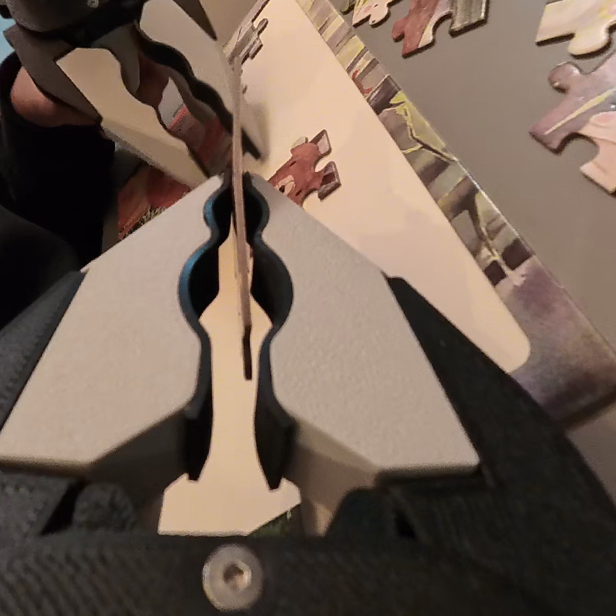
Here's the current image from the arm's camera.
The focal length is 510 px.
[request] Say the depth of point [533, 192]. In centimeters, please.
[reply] Roughly 14.4 cm from the viewpoint.
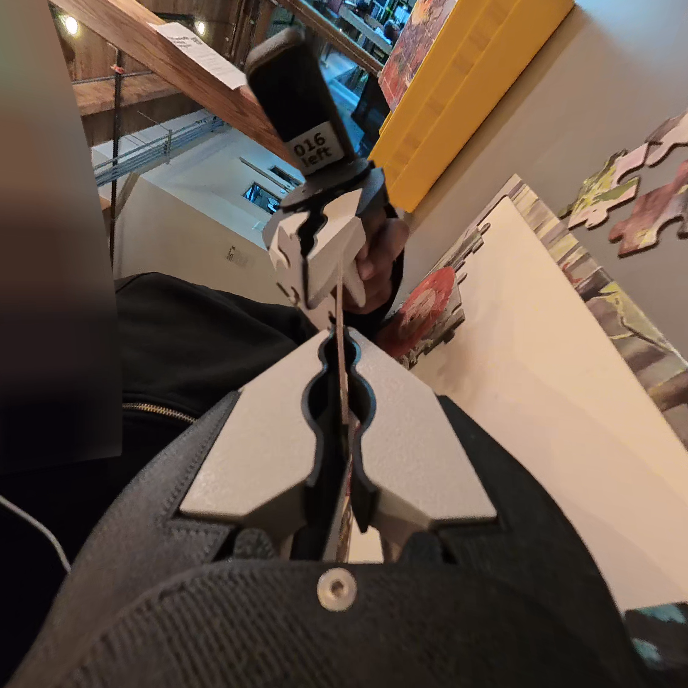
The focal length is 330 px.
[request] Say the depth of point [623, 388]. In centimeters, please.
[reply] Roughly 11.6 cm from the viewpoint.
